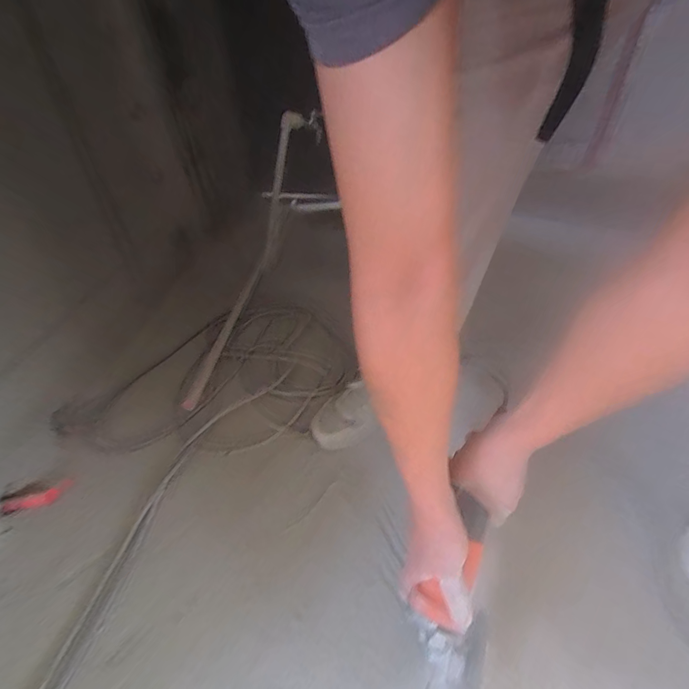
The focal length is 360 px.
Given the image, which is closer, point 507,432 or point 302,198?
point 507,432

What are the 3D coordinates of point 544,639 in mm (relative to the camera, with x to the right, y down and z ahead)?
(244, 359, 433)

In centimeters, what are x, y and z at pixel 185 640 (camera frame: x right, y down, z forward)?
(-21.0, 39.1, 46.9)

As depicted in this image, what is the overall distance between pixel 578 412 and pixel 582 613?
32.5cm

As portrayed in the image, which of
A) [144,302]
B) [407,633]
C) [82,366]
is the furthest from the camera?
[144,302]

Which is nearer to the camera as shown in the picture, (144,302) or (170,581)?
(170,581)

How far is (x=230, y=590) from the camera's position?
0.513 meters

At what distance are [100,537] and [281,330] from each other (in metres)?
0.606

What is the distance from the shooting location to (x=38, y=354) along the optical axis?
2.402 feet

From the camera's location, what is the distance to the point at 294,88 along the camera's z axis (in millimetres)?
1120

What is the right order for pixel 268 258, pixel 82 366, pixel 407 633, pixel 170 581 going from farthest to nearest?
pixel 268 258 > pixel 82 366 > pixel 170 581 > pixel 407 633

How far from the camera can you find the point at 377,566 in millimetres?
531

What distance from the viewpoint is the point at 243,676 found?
0.438 meters

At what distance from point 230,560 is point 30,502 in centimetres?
39.3

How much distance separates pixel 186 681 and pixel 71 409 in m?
0.588

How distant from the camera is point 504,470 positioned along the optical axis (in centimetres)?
38.4

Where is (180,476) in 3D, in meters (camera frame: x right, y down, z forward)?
(-0.307, 0.247, 0.664)

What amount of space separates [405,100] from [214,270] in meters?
1.622

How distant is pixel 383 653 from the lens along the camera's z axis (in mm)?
452

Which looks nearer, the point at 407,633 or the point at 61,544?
the point at 407,633

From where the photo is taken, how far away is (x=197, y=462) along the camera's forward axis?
0.689 m

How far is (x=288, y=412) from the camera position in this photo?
0.776 meters

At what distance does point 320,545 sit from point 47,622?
1.267 ft
